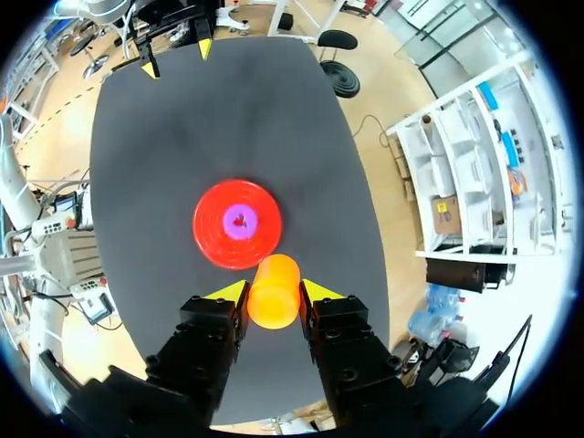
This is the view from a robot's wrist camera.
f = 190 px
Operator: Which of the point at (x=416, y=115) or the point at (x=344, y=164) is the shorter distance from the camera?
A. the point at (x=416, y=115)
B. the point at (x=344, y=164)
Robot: B. the point at (x=344, y=164)
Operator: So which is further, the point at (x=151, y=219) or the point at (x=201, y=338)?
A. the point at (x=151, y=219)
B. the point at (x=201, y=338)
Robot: A. the point at (x=151, y=219)
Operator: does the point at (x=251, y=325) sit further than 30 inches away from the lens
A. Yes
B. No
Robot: B. No
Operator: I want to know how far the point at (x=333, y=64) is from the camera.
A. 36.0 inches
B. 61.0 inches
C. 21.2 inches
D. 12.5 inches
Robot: A. 36.0 inches
